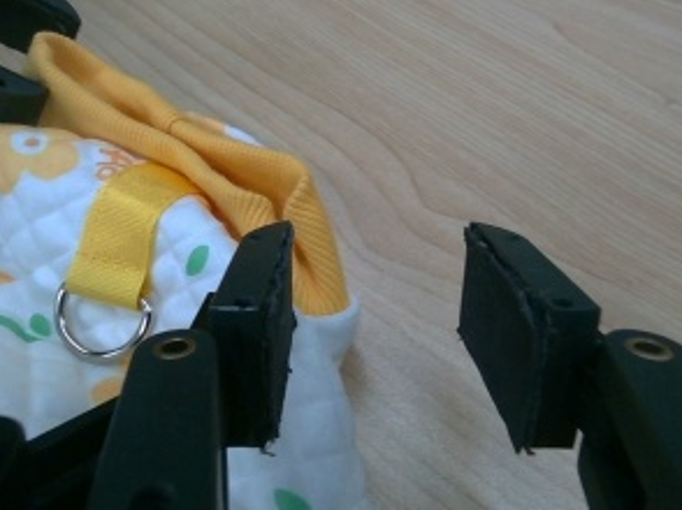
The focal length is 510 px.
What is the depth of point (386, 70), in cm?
20.9
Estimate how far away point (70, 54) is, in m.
0.148
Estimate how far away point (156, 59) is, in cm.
22.7
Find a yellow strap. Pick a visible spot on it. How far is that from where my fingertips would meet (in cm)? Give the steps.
Where the fingertips would meet: pixel (375, 260), depth ≈ 11.2 cm
Yellow strap: pixel (124, 232), depth ≈ 11.7 cm
Ahead = object depth - fingertip depth = 11.7 - 11.2 = 0.5 cm
Right of the fingertips ≈ -5.8 cm
Down from the fingertips ≈ -0.6 cm
Total distance = sqrt(ahead^2 + right^2 + down^2) = sqrt(0.5^2 + (-5.8)^2 + (-0.6)^2) = 5.9 cm
